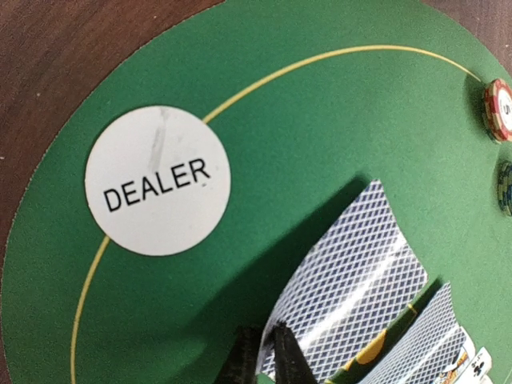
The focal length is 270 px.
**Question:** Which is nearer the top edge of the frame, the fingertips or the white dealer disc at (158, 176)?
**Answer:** The white dealer disc at (158, 176) is closer to the top edge than the fingertips.

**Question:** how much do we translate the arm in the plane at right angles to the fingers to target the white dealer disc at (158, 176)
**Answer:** That's 3.4 centimeters left and 6.0 centimeters up.

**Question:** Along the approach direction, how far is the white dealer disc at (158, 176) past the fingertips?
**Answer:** 1.2 centimeters in the pointing direction.

